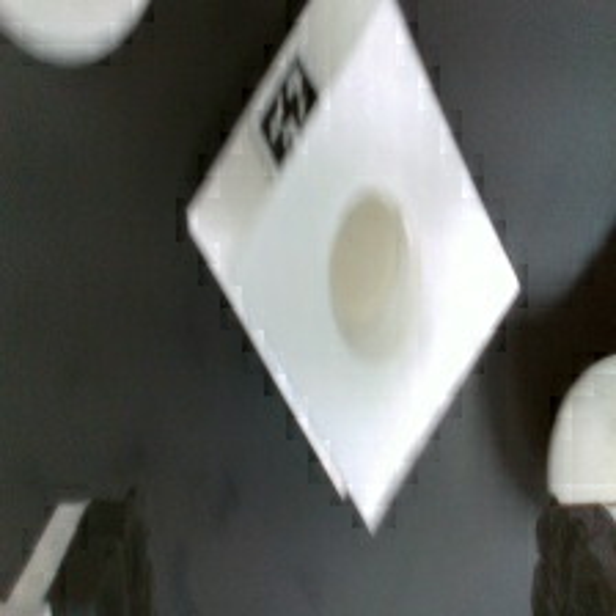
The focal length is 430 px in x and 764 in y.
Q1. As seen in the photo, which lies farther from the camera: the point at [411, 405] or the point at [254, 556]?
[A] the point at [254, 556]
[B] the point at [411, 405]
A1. A

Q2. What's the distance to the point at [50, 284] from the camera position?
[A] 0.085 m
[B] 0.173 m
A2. B

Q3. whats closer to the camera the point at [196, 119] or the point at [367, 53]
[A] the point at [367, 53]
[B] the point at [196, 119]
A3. A

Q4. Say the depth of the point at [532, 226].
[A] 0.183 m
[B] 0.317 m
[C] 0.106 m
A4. A

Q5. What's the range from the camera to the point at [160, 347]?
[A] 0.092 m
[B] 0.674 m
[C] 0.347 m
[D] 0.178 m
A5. D

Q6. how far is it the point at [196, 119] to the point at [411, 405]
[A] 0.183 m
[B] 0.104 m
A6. B

